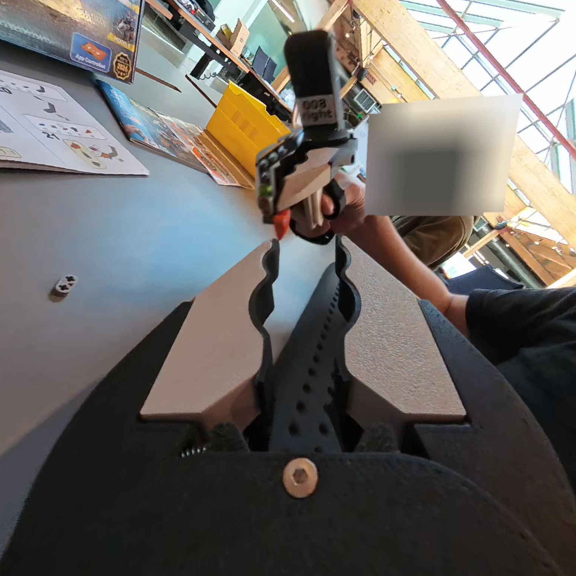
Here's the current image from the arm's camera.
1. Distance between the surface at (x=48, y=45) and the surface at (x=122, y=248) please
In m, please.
0.245
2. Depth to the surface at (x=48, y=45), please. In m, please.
0.299
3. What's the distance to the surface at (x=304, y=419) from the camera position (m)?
0.220
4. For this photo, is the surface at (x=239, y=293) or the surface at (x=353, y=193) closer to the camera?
surface at (x=239, y=293)
